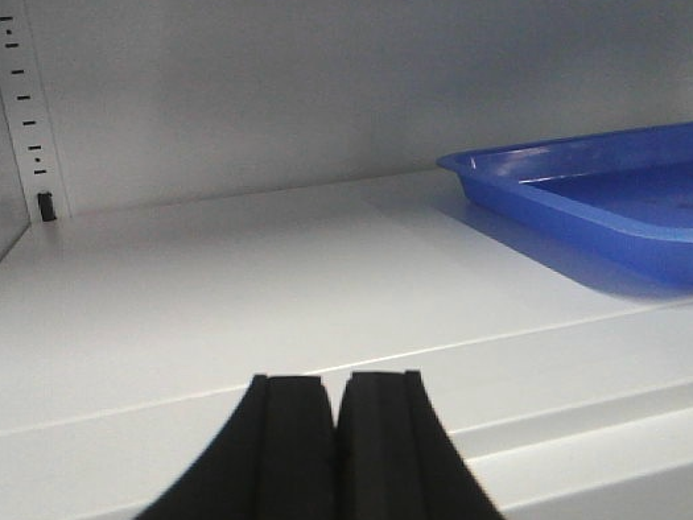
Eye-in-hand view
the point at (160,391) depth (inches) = 9.5
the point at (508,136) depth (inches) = 25.1
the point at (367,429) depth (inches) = 3.8
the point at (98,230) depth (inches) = 19.5
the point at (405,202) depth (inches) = 19.7
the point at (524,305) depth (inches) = 11.6
